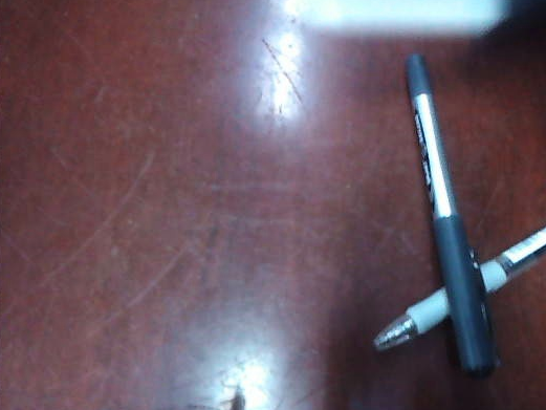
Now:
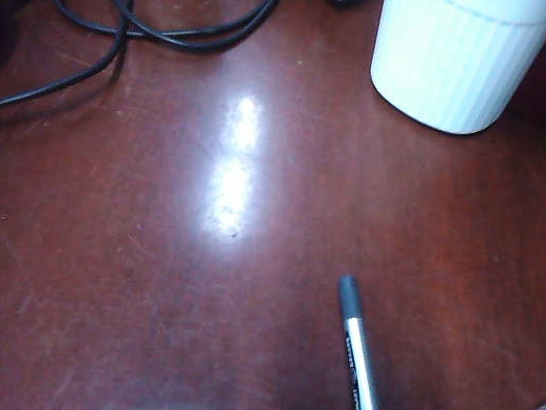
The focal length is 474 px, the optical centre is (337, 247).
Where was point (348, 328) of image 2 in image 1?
[417, 105]
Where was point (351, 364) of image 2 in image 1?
[421, 139]
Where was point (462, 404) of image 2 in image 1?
[538, 179]
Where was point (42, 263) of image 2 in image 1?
[110, 54]
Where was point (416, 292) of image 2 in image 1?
[492, 71]
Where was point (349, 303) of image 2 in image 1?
[418, 80]
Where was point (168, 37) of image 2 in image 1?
out of view
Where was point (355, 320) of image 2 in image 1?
[425, 96]
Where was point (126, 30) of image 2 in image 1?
out of view
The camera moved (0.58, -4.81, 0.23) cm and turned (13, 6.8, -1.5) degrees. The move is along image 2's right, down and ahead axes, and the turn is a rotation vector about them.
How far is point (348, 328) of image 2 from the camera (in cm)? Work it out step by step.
Same point in image 1: (417, 105)
Lens distortion: small
Without the rotation = (417, 105) rotated by (-13, -6.8, 1.5) degrees = (360, 219)
Shift in y = 219 − 328 = -109 px
Pixels from centre = 219 − 247 = -28 px
Depth = (focal length × move down − pixels from centre × move ahead) ÷ shift = (474 × (-4.81) − (-28) × 0.23) ÷ (-109) = (-2279.94 − (-6.44)) ÷ (-109) = -2273.5 ÷ (-109) = 20.9 cm
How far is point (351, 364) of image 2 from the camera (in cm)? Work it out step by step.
Same point in image 1: (421, 139)
Lens distortion: small
Without the rotation = (421, 139) rotated by (-13, -6.8, 1.5) degrees = (364, 251)
Shift in y = 251 − 364 = -113 px
Pixels from centre = 251 − 247 = 4 px
Depth = (focal length × move down − pixels from centre × move ahead) ÷ shift = (474 × (-4.81) − 4 × 0.23) ÷ (-113) = (-2279.94 − 0.92) ÷ (-113) = -2280.86 ÷ (-113) = 20.2 cm
